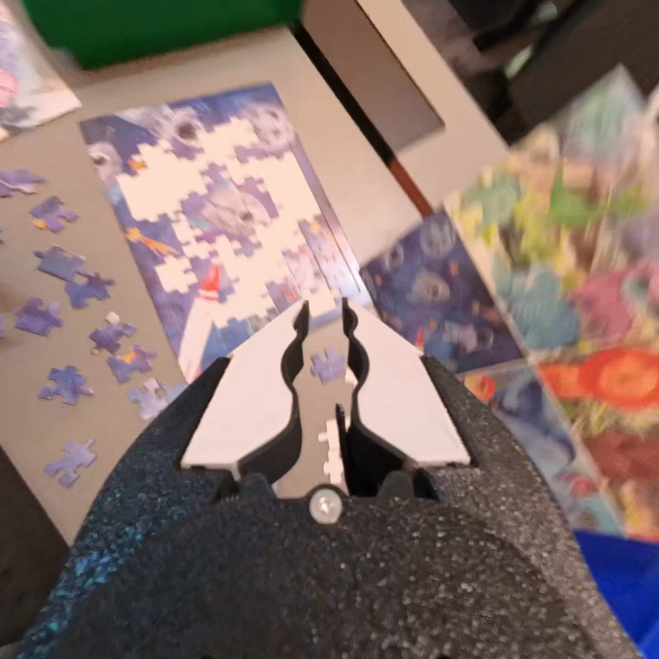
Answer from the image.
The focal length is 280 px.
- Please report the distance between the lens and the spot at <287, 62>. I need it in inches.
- 13.6in
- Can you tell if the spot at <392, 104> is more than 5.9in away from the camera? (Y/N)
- Y
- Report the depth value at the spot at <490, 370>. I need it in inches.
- 9.7in
